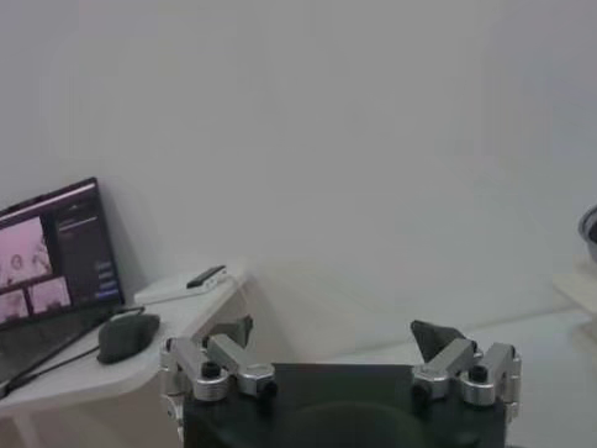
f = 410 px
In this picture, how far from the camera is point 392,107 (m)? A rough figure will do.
Its depth is about 0.65 m.
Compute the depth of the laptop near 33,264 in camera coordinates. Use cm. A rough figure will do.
That's 85 cm.
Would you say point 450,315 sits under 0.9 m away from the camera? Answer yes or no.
yes
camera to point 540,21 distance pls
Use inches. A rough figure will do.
23 in or so.
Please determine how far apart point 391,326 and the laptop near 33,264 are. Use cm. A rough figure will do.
My estimate is 72 cm.
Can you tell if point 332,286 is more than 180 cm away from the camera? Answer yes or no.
no
